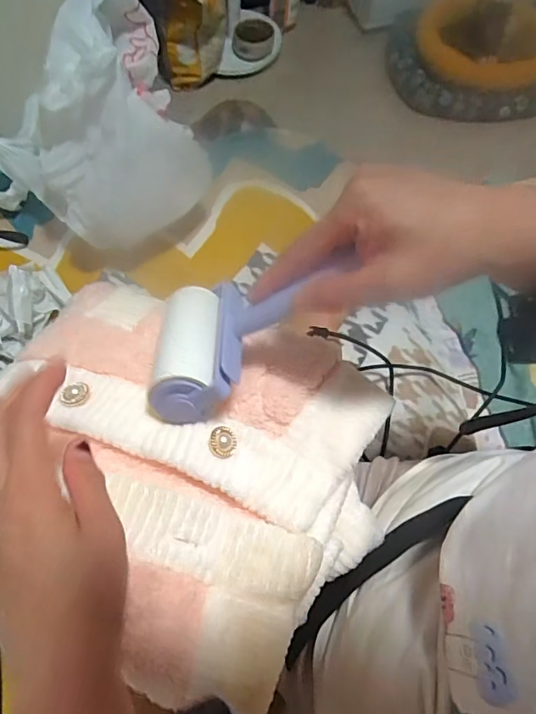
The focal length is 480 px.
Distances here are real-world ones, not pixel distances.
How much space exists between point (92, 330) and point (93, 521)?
198mm

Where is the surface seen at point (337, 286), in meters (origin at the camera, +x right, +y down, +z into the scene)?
(0.037, -0.036, 0.290)

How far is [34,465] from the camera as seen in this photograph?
0.677 ft

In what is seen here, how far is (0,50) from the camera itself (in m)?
0.65

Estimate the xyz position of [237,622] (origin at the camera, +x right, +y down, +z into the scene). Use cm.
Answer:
(-1.9, 16.3, 26.6)

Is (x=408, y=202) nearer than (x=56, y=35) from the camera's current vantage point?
Yes

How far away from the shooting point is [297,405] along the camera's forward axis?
34.2cm

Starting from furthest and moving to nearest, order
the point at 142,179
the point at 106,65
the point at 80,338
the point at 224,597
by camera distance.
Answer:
the point at 142,179 > the point at 106,65 > the point at 80,338 > the point at 224,597

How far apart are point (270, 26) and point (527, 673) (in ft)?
6.05

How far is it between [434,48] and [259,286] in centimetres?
145.4

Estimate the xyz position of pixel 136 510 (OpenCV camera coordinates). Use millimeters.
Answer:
(-84, 98, 281)

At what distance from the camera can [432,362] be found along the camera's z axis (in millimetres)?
658

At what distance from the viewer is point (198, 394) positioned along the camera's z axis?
11.90 inches

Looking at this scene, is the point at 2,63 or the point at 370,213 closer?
the point at 370,213

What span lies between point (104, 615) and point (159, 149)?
589 millimetres

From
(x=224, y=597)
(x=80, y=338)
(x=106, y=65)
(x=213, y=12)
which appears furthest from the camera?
(x=213, y=12)

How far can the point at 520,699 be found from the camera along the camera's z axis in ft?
0.72

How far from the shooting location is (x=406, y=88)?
62.25 inches

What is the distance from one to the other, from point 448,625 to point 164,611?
163 mm

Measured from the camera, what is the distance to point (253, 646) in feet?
0.86

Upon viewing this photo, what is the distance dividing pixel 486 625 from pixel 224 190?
0.65m

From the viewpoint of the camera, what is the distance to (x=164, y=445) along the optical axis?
306 millimetres

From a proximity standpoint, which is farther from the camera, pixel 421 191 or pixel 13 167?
pixel 13 167
